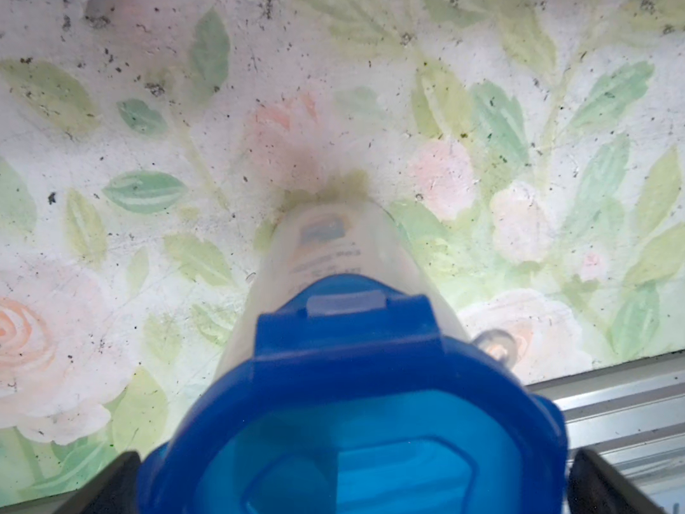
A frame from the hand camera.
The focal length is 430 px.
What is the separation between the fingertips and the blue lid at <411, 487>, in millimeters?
approximately 16 millimeters
